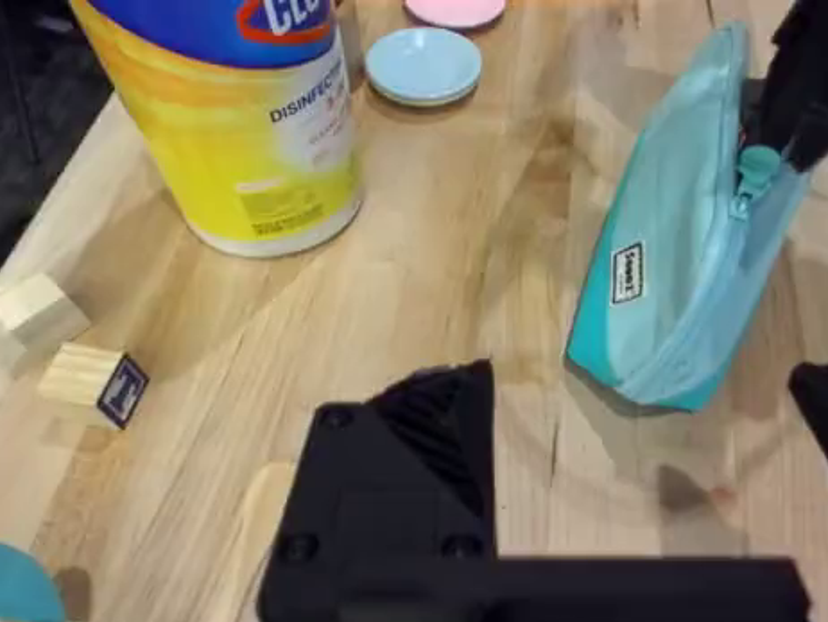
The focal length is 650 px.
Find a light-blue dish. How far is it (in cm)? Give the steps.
Pixel: (423, 60)
Edge pixels: (366, 66), (481, 66)
Apparent span = 481 - 366 = 115 px
True span ≈ 7.9 cm
Distance from the camera = focal length * true span / apparent span = 650 * 7.9 / 115 = 44.7 cm
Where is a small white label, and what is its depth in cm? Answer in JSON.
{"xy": [631, 257], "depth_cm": 33.1}
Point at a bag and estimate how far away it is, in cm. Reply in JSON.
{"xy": [707, 199], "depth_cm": 29.2}
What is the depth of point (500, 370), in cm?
34.5
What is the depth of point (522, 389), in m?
0.340
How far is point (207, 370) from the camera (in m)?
0.338
